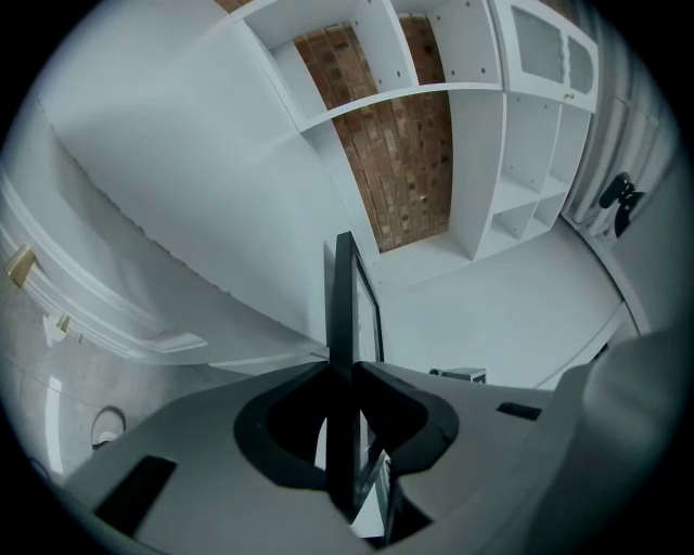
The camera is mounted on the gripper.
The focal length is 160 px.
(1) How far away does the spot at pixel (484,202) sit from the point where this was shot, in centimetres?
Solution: 46.7 centimetres.
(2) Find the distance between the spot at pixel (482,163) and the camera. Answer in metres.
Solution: 0.387 metres.
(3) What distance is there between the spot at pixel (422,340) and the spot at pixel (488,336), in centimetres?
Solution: 38.6 centimetres.
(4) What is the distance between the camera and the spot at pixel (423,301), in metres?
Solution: 0.722 metres.
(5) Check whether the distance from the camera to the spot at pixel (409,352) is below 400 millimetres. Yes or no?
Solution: No.
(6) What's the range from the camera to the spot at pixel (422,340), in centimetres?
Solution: 72.6 centimetres.
